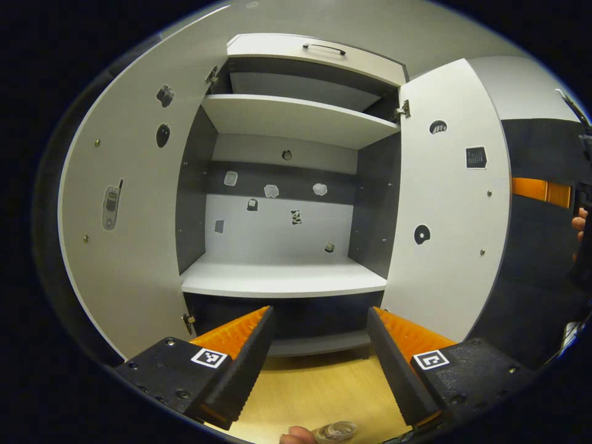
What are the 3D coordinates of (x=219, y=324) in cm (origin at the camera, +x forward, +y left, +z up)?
(43.0, 21.3, -30.2)

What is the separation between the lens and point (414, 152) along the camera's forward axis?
0.335 m

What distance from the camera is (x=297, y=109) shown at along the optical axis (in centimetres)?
38.2

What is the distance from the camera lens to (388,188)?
448 millimetres

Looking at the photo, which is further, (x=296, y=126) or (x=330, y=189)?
(x=330, y=189)

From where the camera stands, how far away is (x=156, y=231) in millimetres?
254

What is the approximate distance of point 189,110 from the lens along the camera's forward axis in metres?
0.274

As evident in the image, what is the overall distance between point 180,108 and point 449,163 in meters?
0.469

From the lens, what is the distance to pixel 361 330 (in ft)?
1.399

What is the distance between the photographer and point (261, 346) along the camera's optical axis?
0.101m

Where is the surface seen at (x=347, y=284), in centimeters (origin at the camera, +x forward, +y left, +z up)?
(39.7, -10.9, -15.5)

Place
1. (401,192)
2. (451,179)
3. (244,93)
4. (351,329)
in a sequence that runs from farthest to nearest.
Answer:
(244,93), (351,329), (401,192), (451,179)

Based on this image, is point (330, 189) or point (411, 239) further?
point (330, 189)

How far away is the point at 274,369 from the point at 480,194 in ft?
2.033

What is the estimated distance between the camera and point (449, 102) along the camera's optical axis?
21.3 centimetres

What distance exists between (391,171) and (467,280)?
1.151 feet

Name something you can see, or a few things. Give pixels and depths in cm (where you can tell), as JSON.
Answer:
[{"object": "clear bottle", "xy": [334, 430]}, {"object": "open cabinet", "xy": [288, 203], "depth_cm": 60.9}, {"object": "wooden table", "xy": [316, 394]}]

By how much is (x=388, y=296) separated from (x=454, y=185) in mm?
292
